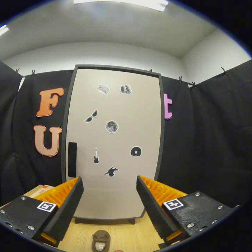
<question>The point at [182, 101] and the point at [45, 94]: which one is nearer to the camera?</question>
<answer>The closer one is the point at [45, 94].</answer>
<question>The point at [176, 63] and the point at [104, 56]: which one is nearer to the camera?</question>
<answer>The closer one is the point at [104, 56].</answer>
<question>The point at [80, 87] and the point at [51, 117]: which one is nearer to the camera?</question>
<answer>The closer one is the point at [80, 87].</answer>
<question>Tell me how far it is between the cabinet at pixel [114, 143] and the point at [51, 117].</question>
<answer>I'd say 71.3cm.</answer>
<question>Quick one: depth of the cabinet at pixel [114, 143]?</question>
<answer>Approximately 45.4cm.</answer>
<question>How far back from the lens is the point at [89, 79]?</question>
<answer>Close to 45.9cm.</answer>
